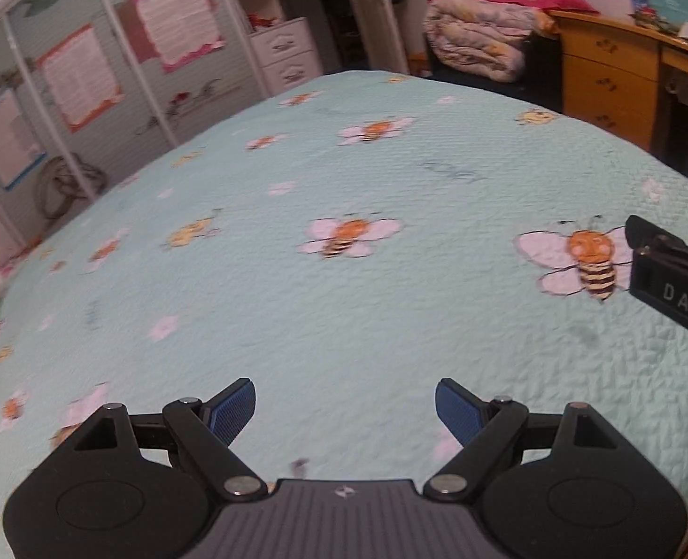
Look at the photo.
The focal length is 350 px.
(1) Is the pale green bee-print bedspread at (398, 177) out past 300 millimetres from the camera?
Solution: Yes.
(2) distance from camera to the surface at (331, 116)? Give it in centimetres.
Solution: 94.1 centimetres.
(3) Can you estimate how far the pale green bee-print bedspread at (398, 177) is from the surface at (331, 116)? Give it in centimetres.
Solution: 47.2 centimetres.
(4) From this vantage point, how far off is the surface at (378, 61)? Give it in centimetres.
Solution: 276.3 centimetres.
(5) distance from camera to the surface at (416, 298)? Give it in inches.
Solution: 15.4 inches.
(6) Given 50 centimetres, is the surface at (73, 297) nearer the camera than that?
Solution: No.
